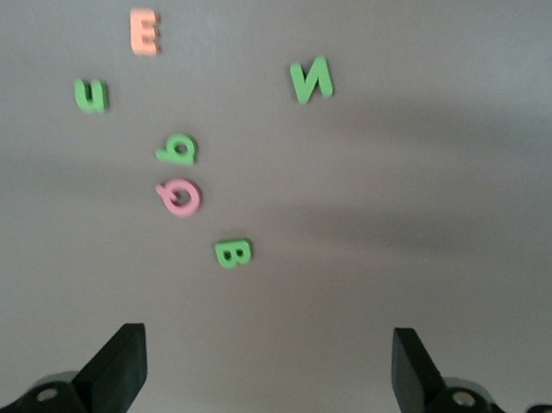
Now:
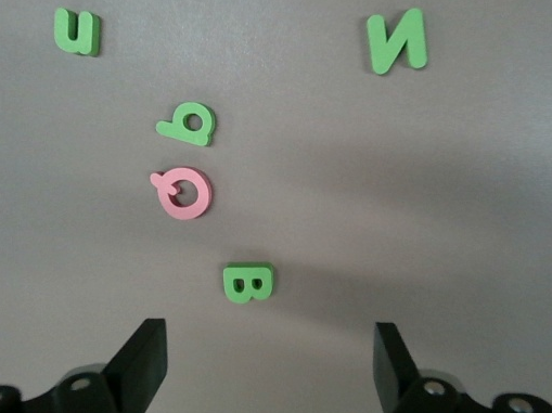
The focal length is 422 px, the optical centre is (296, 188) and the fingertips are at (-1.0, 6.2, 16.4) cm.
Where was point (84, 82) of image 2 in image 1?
[99, 129]
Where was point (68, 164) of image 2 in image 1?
[95, 186]
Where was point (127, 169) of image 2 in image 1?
[138, 185]
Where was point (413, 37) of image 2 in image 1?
[322, 75]
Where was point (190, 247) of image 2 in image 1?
[189, 233]
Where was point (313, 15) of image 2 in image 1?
[253, 67]
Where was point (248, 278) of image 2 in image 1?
[233, 249]
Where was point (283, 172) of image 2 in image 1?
[248, 175]
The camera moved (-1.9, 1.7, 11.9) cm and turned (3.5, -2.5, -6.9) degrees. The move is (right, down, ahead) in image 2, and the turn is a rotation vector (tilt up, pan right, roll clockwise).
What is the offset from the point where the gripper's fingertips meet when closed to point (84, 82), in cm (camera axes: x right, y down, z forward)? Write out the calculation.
Same point in image 1: (99, 129)
Lens distortion: small
Corrected for the turn = (99, 129) rotated by (-3.5, 2.5, 6.9) degrees = (129, 134)
Parallax in y = 134 − 82 = 52 px
Pixels from centre = 134 − 188 = -54 px
Depth = (focal length × move down − pixels from centre × move ahead) ÷ parallax = (422 × 1.7 − (-54) × 11.9) ÷ 52 = (717.4 − (-642.6)) ÷ 52 = 1360 ÷ 52 = 26.2 cm
Right of the camera ≈ -13.3 cm
Down from the camera ≈ -6.7 cm
From the fingertips = (right, down, depth) − fingertips = (-13.3, -6.7, 26.2) − (-1.0, 6.2, 16.4) = (-12.3, -12.9, 9.8) cm
Between the fingers? no
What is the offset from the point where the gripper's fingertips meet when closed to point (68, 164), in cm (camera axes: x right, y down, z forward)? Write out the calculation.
Same point in image 1: (95, 186)
Lens distortion: small
Corrected for the turn = (95, 186) rotated by (-3.5, 2.5, 6.9) degrees = (117, 189)
Parallax in x = 117 − 68 = 49 px
Pixels from centre = 117 − 296 = -179 px
Depth = (focal length × move right − pixels from centre × move ahead) ÷ parallax = (422 × (-1.9) − (-179) × 11.9) ÷ 49 = (-801.8 − (-2130.1)) ÷ 49 = 1328.3 ÷ 49 = 27.1 cm
Right of the camera = (x − centre x) × depth ÷ focal length = (68 − 296) × 27.1 ÷ 422 = -14.6 cm
Down from the camera = (y − centre y) × depth ÷ focal length = (164 − 188) × 27.1 ÷ 422 = -1.5 cm
From the fingertips = (right, down, depth) − fingertips = (-14.6, -1.5, 27.1) − (-1.0, 6.2, 16.4) = (-13.6, -7.7, 10.7) cm
Between the fingers? no
